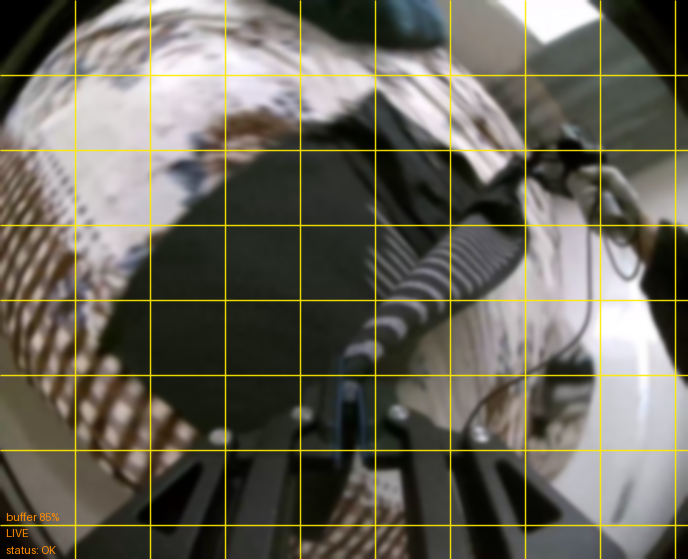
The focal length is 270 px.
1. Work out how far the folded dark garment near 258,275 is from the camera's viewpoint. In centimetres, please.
24.1
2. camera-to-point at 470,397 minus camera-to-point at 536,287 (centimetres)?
-20.4
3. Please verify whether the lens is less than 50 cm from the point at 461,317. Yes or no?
yes
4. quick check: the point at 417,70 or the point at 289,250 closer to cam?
point at 289,250
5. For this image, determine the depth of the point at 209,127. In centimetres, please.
24.4
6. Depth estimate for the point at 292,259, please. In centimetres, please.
26.4
